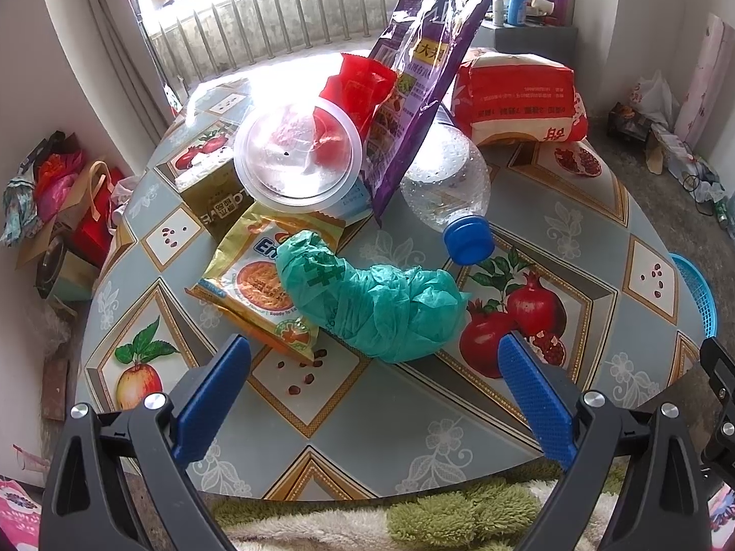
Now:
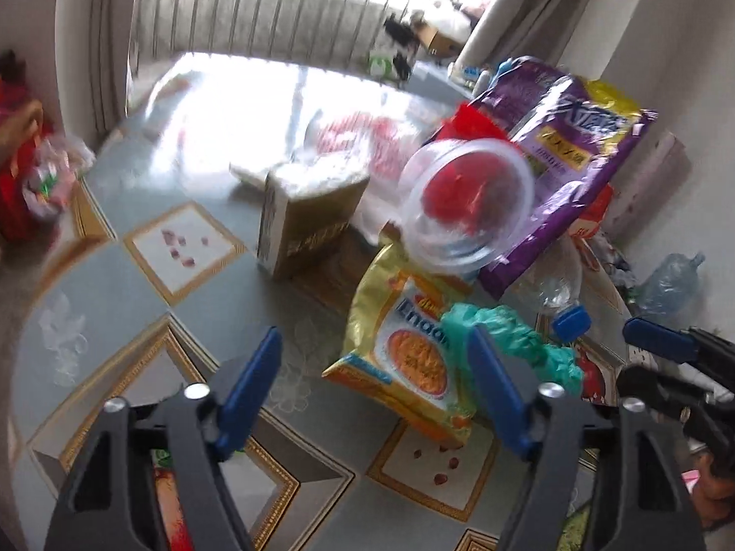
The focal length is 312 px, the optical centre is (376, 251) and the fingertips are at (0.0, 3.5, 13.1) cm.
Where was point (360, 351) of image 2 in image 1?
[208, 276]
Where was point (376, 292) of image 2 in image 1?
[238, 237]
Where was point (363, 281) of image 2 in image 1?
[230, 230]
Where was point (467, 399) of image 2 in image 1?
[305, 316]
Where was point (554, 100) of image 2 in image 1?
[426, 6]
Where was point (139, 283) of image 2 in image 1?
[146, 263]
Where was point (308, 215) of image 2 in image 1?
[201, 197]
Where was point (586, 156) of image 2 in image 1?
[444, 49]
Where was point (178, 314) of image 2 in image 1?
[164, 276]
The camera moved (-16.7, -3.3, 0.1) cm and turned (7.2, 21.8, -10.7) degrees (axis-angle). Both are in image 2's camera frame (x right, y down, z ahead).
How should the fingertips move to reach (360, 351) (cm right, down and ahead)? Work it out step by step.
Match in image 1: (208, 276)
Lens distortion: too large to triangulate
Estimated depth ≈ 12.5 cm
Right of the camera ≈ -0.7 cm
Down from the camera ≈ 4.2 cm
From the fingertips = (right, down, depth) - fingertips = (-0.7, 4.2, 12.5) - (0.0, 3.5, 13.1) = (-0.7, 0.7, -0.6) cm
If I closed now, would that point be between the fingertips? yes
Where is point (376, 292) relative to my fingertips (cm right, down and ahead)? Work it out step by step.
Match in image 1: (238, 237)
Lens distortion: small
With the camera's turn undone = (238, 237) rotated by (-7.2, -21.8, 10.7) degrees = (62, 232)
Disparity in x = 62 - 376 = -314 px
Pixels from centre = 62 - 376 = -314 px
Depth = (focal length * move right - pixels from centre * move ahead) / disparity = (312 * (-16.7) - (-314) * 0.1) / (-314) = (-5210.4 - (-31.4)) / (-314) = -5179 / (-314) = 16.5 cm
Right of the camera = (x - centre x) * depth / focal length = (376 - 376) * 16.5 / 312 = 0.0 cm
Down from the camera = (y - centre y) * depth / focal length = (292 - 251) * 16.5 / 312 = 2.2 cm
From the fingertips = (right, down, depth) - fingertips = (0.0, 2.2, 16.5) - (0.0, 3.5, 13.1) = (0.0, -1.3, 3.4) cm
If I closed now, would that point be between the fingertips? no
